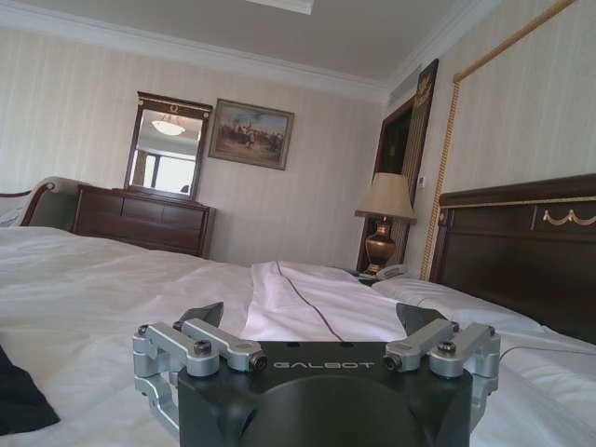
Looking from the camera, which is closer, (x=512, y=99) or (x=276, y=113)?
(x=512, y=99)

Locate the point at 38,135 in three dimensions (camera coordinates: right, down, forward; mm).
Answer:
(-2489, -881, 3525)

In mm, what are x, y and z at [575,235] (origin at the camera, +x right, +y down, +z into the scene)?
(936, 32, 1202)

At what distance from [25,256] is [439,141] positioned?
7.620 ft

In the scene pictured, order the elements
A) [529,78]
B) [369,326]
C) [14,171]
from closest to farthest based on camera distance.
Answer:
[369,326] < [529,78] < [14,171]

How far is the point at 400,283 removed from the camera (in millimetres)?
1716

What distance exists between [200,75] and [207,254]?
1803mm

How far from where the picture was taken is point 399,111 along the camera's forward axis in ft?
10.90

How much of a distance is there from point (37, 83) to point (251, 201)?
236.6 centimetres

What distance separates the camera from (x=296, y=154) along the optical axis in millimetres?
3756

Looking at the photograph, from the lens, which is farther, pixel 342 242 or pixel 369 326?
pixel 342 242

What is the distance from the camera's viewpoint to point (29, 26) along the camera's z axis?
349.1cm

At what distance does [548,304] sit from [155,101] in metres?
3.53

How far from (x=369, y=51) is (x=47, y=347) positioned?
3344mm

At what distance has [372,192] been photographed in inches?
100.06

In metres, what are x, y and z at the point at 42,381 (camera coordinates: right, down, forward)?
(-0.326, 0.202, 0.468)

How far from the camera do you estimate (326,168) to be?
3783 millimetres

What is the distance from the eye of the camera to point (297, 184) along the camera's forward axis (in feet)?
12.35

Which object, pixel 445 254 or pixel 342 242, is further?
pixel 342 242

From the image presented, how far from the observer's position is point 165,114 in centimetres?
359.8

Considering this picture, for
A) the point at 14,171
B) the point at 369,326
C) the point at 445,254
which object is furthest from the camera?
the point at 14,171

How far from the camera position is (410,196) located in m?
2.72

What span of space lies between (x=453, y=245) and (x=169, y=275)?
147.0 cm
